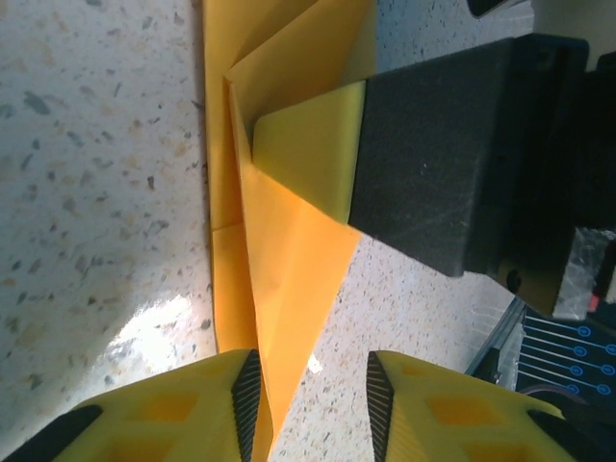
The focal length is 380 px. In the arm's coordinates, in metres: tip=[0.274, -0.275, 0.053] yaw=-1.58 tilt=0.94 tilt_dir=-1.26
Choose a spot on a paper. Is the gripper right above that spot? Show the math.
Paper: at (279, 53)
Spot straight below the gripper: (206, 320)
Offset right in the image ~ 0.030 m
Offset up in the image ~ 0.083 m
Image right, in the arm's axes = (cos(yaw), sin(yaw)) = (cos(-1.58), sin(-1.58)) = (-0.009, -1.000)
Image up, in the arm's axes = (-sin(yaw), cos(yaw)) = (1.000, -0.009)
Move = offset right * image right + offset up * image up = 0.030 * (-0.009, -1.000) + 0.083 * (1.000, -0.009) = (0.083, -0.031) m
Target = tip + move = (0.274, -0.275) + (0.083, -0.031) = (0.357, -0.306) m
Distance to move = sqrt(0.083**2 + (-0.031)**2) = 0.089 m
Lined up (within 0.02 m)? 0.089 >= 0.02, so no
